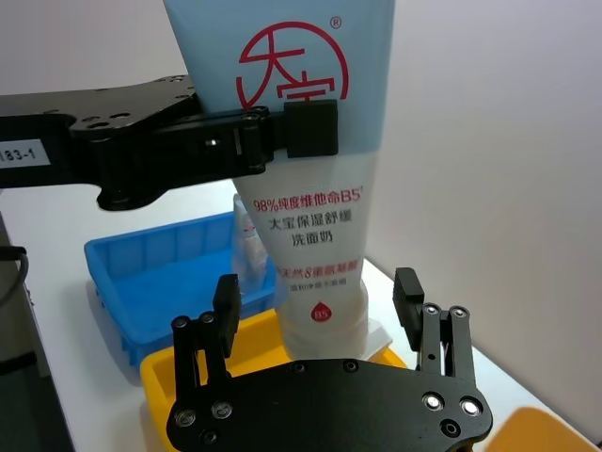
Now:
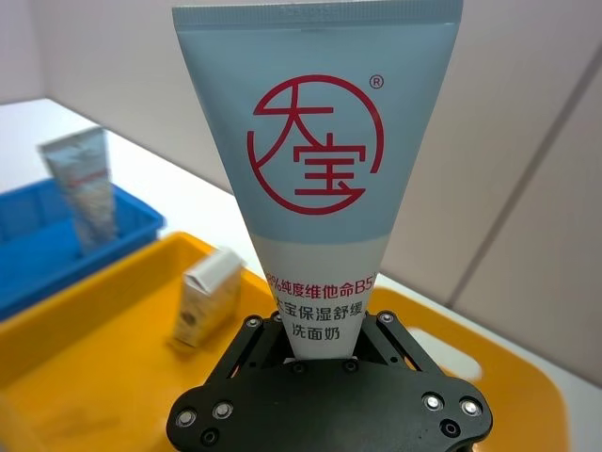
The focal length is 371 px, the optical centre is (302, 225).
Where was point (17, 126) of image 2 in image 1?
hidden
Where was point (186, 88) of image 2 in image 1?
hidden
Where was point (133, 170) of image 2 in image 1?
hidden
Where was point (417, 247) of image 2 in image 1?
[569, 364]
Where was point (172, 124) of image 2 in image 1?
hidden
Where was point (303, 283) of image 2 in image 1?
moved
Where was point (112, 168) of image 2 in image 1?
hidden
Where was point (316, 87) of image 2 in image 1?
moved
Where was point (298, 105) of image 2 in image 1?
moved
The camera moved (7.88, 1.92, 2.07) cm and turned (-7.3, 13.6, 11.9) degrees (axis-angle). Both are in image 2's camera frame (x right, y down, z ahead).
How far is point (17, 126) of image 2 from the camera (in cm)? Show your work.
Match in image 1: hidden, so can't triangulate
Depth by eye ≈ 71.4 cm
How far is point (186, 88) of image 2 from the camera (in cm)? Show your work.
Match in image 1: hidden, so can't triangulate
Depth by eye ≈ 61.6 cm
